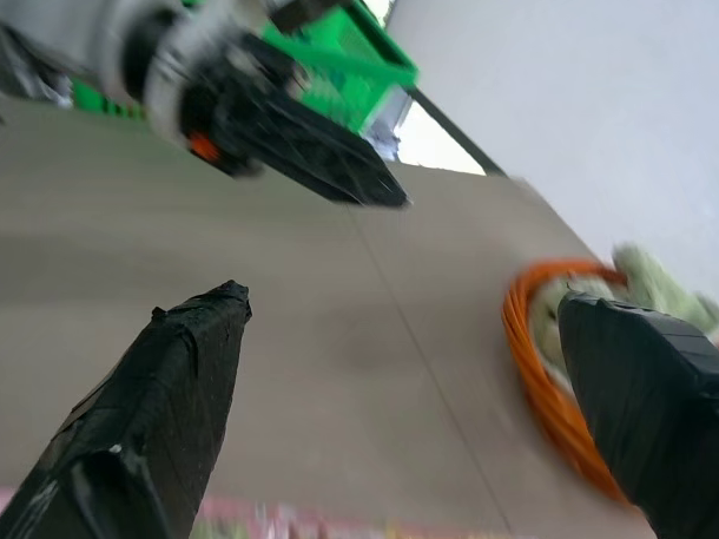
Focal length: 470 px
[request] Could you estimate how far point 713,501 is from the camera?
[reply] 6.1 centimetres.
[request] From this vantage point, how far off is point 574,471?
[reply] 34.3 centimetres.
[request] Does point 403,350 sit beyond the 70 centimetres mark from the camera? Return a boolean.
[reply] False
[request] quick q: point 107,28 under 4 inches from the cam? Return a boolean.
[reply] False
